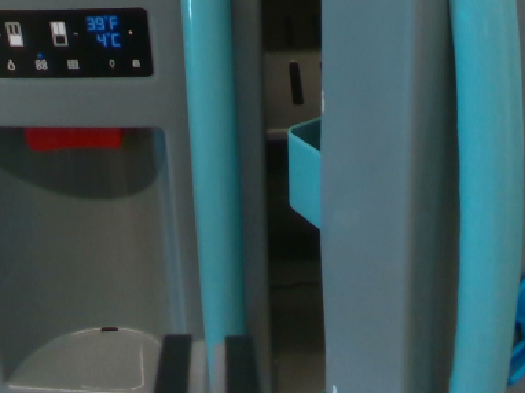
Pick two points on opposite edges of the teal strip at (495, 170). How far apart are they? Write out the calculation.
Real size ≈ 1.8 cm
Edges: (461, 170), (522, 170)
Apparent size = 522 - 461 = 61 px
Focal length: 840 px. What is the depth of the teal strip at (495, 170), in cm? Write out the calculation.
Depth = focal length × real size / apparent size = 840 × 1.8 / 61 = 24.8 cm
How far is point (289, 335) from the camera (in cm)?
38.7
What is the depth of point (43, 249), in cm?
40.2
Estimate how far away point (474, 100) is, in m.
0.24
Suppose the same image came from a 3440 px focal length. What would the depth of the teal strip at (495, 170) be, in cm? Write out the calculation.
Depth = focal length × real size / apparent size = 3440 × 1.8 / 61 = 101.5 cm
